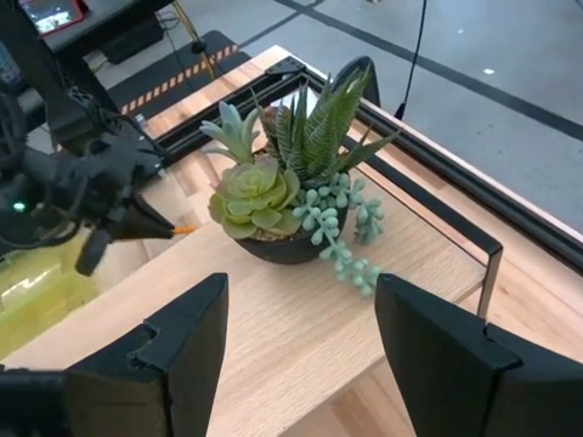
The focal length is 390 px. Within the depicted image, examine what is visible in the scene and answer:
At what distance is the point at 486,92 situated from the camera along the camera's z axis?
1840 millimetres

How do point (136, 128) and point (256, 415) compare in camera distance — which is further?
point (136, 128)

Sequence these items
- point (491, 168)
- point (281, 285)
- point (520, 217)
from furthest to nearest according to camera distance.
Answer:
point (491, 168)
point (520, 217)
point (281, 285)

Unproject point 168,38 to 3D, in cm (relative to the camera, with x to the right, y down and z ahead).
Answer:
(-100.7, -147.1, 317.2)

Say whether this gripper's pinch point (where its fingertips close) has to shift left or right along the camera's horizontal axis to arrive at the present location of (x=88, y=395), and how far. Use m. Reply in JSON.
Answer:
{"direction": "left", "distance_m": 0.024}

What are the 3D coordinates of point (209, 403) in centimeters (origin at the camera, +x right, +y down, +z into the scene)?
(-1.8, 4.1, 8.6)

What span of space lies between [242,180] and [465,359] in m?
0.224

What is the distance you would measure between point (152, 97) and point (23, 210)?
243.3cm

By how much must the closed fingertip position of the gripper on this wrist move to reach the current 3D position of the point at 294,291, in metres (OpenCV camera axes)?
(-0.002, 0.037, 0.197)

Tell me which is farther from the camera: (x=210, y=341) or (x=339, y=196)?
(x=339, y=196)

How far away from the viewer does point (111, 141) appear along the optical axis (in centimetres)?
44.5

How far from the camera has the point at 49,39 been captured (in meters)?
0.922

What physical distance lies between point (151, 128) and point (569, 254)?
71.8 centimetres

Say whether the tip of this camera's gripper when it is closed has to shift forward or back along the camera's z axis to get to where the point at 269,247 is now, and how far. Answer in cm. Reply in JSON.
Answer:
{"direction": "forward", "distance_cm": 17.4}

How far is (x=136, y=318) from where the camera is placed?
0.324 m

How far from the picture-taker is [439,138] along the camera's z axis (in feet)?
5.659

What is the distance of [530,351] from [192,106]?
818 mm

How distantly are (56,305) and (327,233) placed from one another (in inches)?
18.87

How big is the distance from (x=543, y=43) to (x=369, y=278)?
221.3 cm

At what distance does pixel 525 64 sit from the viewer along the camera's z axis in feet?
6.195

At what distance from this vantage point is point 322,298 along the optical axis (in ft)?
0.978

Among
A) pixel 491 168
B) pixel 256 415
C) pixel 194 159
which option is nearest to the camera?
pixel 256 415

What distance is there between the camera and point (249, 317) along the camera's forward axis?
0.300 meters

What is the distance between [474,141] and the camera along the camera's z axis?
167.6 cm

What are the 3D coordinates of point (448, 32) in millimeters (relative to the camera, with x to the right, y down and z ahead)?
(861, -1023, 2221)

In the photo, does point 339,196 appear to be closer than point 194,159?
Yes

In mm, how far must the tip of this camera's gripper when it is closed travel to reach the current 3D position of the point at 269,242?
169
